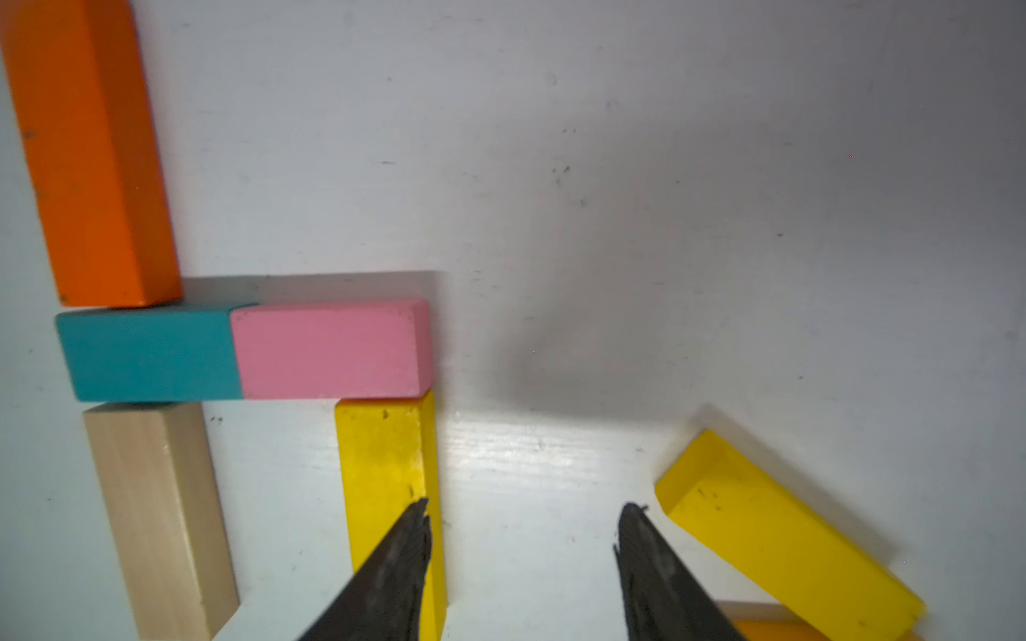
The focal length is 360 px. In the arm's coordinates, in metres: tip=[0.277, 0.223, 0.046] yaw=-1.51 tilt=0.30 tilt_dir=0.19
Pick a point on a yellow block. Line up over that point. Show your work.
Yellow block: pixel (717, 495)
Spot straight below the gripper: (517, 450)
Gap right in the image: about 0.065 m
Gap up in the image: about -0.005 m
Image right, in the arm's axes = (cos(yaw), sin(yaw)) = (cos(-1.51), sin(-1.51)) = (0.061, -0.998)
Image up, in the arm's axes = (-sin(yaw), cos(yaw)) = (0.998, 0.061)
Move = gap right * image right + gap up * image up = 0.065 * (0.061, -0.998) + (-0.005) * (0.998, 0.061) = (-0.001, -0.065) m
New position = tip + move = (0.277, 0.223) + (-0.001, -0.065) = (0.276, 0.158) m
Distance to move = sqrt((-0.001)^2 + (-0.065)^2) = 0.065 m
Lined up already (within 0.02 m)? 0.065 >= 0.02, so no
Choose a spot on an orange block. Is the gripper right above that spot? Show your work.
Orange block: pixel (94, 163)
Spot straight below the gripper: (517, 450)
Gap right in the image: about -0.125 m
Gap up in the image: about 0.091 m
Image right, in the arm's axes = (cos(yaw), sin(yaw)) = (cos(-1.51), sin(-1.51)) = (0.061, -0.998)
Image up, in the arm's axes = (-sin(yaw), cos(yaw)) = (0.998, 0.061)
Move = gap right * image right + gap up * image up = -0.125 * (0.061, -0.998) + 0.091 * (0.998, 0.061) = (0.083, 0.130) m
New position = tip + move = (0.277, 0.223) + (0.083, 0.130) = (0.360, 0.353) m
Distance to move = sqrt(0.083^2 + 0.130^2) = 0.154 m
Lined up (within 0.02 m)? 0.154 >= 0.02, so no
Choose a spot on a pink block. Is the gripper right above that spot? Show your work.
Pink block: pixel (322, 350)
Spot straight below the gripper: (517, 450)
Gap right in the image: about -0.062 m
Gap up in the image: about 0.038 m
Image right, in the arm's axes = (cos(yaw), sin(yaw)) = (cos(-1.51), sin(-1.51)) = (0.061, -0.998)
Image up, in the arm's axes = (-sin(yaw), cos(yaw)) = (0.998, 0.061)
Move = gap right * image right + gap up * image up = -0.062 * (0.061, -0.998) + 0.038 * (0.998, 0.061) = (0.034, 0.064) m
New position = tip + move = (0.277, 0.223) + (0.034, 0.064) = (0.311, 0.287) m
Distance to move = sqrt(0.034^2 + 0.064^2) = 0.072 m
Lined up (within 0.02 m)? 0.072 >= 0.02, so no
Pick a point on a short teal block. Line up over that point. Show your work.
Short teal block: pixel (155, 354)
Spot straight below the gripper: (517, 450)
Gap right in the image: about -0.117 m
Gap up in the image: about 0.036 m
Image right, in the arm's axes = (cos(yaw), sin(yaw)) = (cos(-1.51), sin(-1.51)) = (0.061, -0.998)
Image up, in the arm's axes = (-sin(yaw), cos(yaw)) = (0.998, 0.061)
Move = gap right * image right + gap up * image up = -0.117 * (0.061, -0.998) + 0.036 * (0.998, 0.061) = (0.029, 0.119) m
New position = tip + move = (0.277, 0.223) + (0.029, 0.119) = (0.306, 0.342) m
Distance to move = sqrt(0.029^2 + 0.119^2) = 0.122 m
Lined up already (within 0.02 m)? 0.122 >= 0.02, so no
